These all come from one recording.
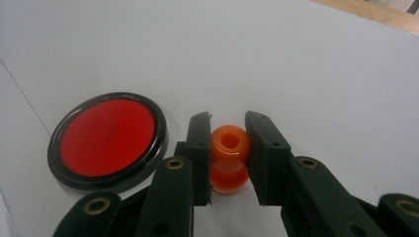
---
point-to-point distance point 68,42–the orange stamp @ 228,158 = 216mm
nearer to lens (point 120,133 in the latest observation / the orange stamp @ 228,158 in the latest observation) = the orange stamp @ 228,158 in the latest observation
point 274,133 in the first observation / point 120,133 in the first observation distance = 93mm
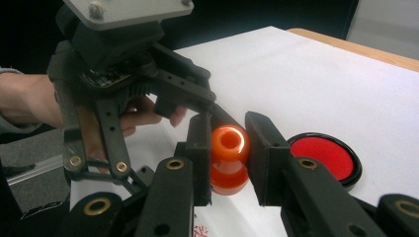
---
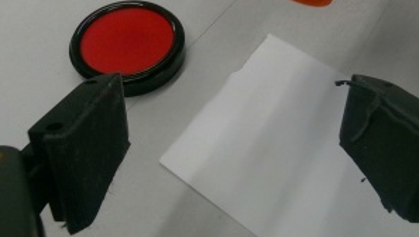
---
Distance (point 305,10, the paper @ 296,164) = 117mm
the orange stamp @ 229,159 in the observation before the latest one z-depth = 90mm
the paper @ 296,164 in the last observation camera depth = 157mm
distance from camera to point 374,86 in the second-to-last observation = 315mm
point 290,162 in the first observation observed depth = 71mm
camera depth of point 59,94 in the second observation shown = 122mm
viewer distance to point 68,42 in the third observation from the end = 214mm
